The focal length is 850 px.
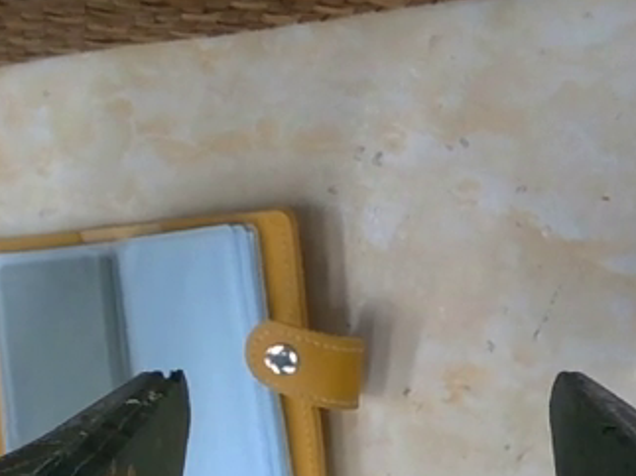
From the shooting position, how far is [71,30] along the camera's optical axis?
0.913 feet

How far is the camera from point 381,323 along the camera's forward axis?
0.268 m

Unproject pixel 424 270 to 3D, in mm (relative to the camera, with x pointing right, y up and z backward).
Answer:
(33, -10, -259)

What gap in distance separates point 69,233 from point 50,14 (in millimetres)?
94

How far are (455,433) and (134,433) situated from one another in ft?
0.513

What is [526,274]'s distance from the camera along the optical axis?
0.244m

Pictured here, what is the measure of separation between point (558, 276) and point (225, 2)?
0.122 metres

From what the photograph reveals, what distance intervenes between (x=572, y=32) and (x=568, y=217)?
51 mm

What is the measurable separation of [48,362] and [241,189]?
10.3 cm

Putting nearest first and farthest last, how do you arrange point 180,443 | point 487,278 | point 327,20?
1. point 180,443
2. point 487,278
3. point 327,20

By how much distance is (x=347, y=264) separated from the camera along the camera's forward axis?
0.896ft

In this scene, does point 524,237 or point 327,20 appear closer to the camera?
point 524,237

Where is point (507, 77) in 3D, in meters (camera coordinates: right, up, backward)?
(0.055, 0.046, -0.244)

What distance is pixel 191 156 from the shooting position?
0.301m

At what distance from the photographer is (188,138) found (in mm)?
302

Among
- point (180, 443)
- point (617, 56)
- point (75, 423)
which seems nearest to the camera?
point (75, 423)

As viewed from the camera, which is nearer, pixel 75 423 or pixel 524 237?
pixel 75 423

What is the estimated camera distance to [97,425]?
0.372ft

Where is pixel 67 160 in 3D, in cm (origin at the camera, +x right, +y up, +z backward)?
(-9.4, 2.9, -33.1)

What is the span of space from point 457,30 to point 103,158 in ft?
0.470

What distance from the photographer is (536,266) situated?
0.793 feet

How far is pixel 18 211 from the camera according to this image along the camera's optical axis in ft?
1.134
